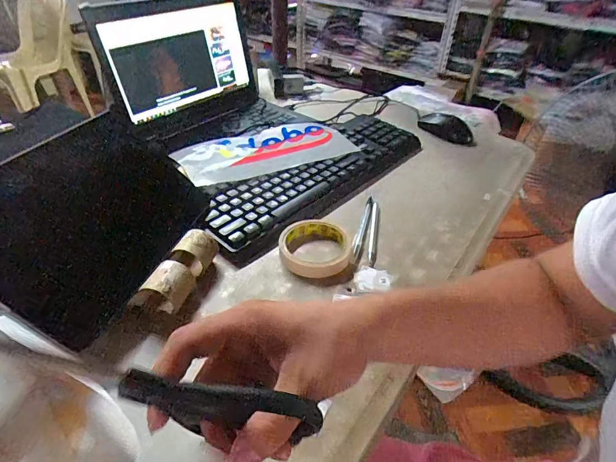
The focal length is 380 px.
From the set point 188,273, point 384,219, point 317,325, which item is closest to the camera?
point 317,325

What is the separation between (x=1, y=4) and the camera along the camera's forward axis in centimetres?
188.7

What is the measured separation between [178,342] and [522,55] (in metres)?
2.791

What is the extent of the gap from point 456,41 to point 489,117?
4.072ft

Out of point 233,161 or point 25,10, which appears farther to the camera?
point 25,10

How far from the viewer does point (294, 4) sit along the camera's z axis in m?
2.078

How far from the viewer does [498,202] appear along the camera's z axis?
60.5cm

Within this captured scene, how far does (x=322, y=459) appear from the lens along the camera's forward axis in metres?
0.295

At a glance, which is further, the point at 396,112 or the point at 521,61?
the point at 521,61

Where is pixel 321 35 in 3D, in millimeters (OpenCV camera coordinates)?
(86, -1231, 2392)

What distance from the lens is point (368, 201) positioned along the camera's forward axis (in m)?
0.586

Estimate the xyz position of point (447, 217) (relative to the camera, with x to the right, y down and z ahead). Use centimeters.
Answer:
(20.6, -1.9, 56.1)

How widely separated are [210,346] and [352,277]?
27.4 centimetres

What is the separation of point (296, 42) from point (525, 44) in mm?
1446

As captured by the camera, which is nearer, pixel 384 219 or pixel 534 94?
pixel 384 219

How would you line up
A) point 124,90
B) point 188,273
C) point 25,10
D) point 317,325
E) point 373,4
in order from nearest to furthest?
point 317,325
point 188,273
point 124,90
point 25,10
point 373,4

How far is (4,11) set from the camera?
6.307 feet

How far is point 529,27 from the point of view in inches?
80.96

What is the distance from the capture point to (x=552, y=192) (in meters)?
1.003

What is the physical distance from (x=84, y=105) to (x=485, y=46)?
2.382m

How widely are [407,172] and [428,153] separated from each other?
8.8 cm

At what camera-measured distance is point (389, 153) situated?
67.8cm

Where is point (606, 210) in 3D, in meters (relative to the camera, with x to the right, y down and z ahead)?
(0.233, -0.016, 0.295)
